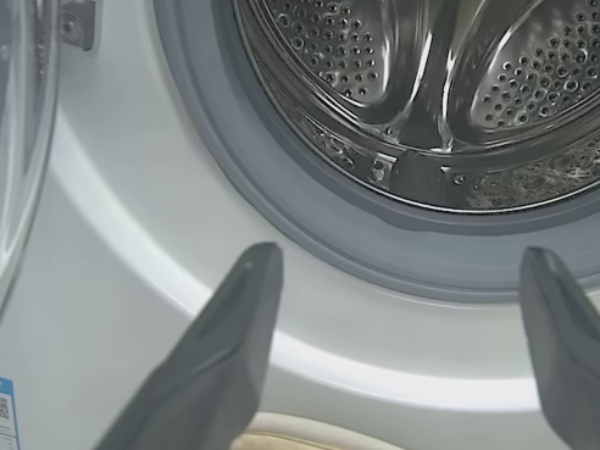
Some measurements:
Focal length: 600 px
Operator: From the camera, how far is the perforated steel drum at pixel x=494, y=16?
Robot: About 582 mm.
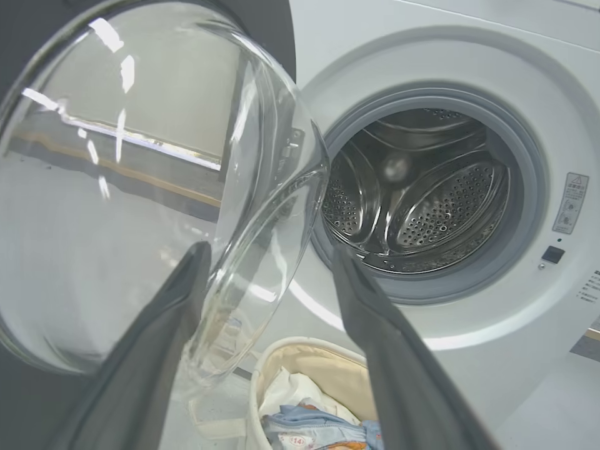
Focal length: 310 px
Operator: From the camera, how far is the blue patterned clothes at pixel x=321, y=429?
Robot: About 405 mm.
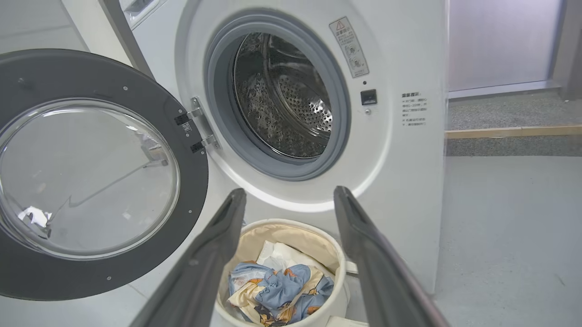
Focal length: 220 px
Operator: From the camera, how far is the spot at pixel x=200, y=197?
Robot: About 549 mm.
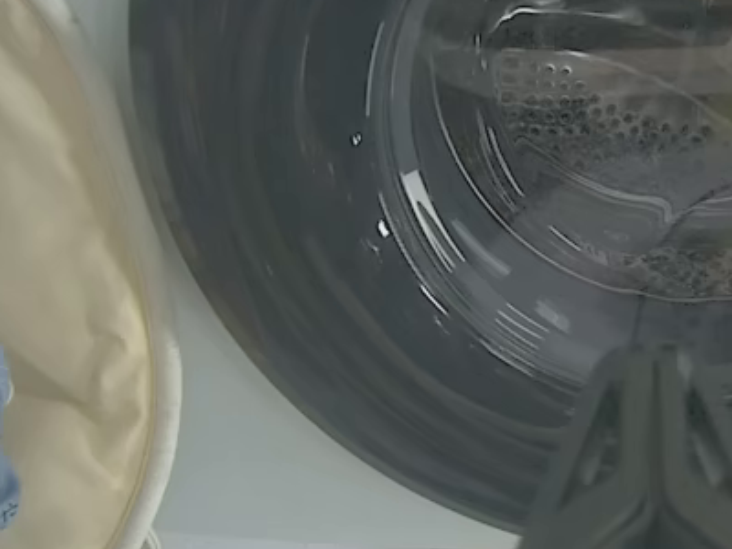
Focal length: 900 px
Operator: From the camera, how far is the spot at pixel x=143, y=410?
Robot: About 533 mm.
